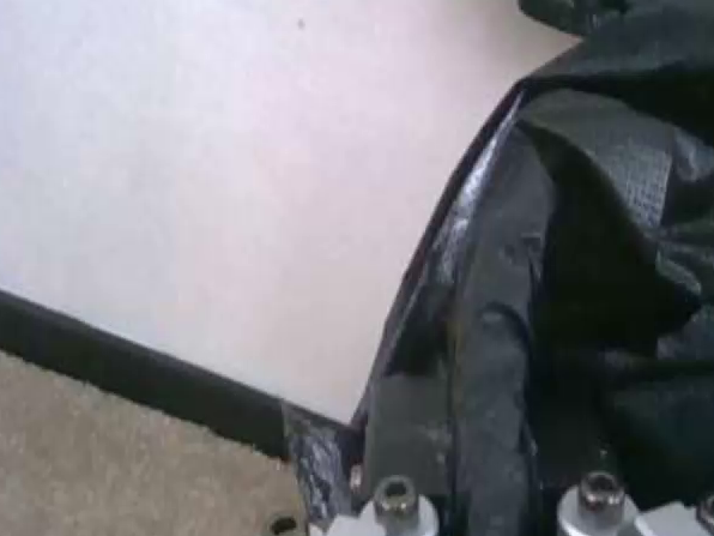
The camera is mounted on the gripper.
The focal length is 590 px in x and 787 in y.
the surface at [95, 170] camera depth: 52 centimetres
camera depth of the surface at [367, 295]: 53 centimetres
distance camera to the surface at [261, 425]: 60 centimetres
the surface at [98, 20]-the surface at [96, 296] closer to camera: the surface at [98, 20]
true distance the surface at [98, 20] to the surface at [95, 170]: 10 centimetres
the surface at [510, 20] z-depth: 41 centimetres
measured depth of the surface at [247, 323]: 57 centimetres
